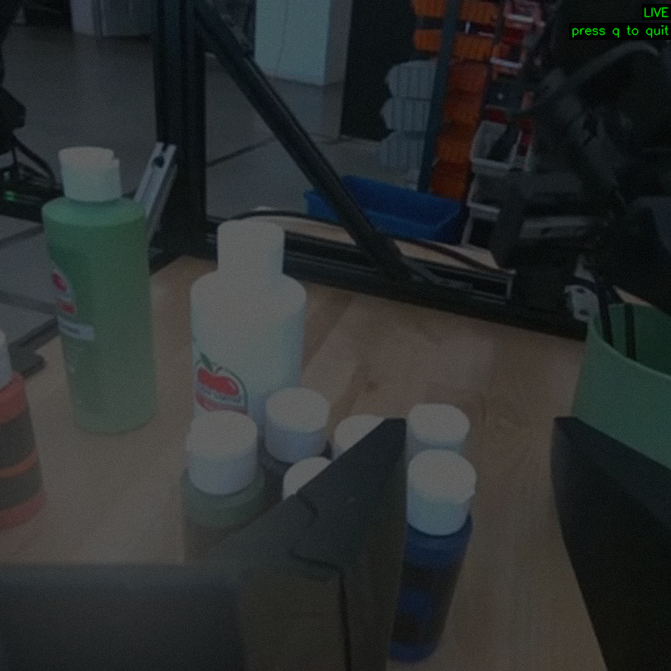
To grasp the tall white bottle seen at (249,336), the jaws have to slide left.
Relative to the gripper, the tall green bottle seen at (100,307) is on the left.
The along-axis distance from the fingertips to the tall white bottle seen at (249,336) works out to 140 millimetres.
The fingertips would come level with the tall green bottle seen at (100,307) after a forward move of 214 millimetres.
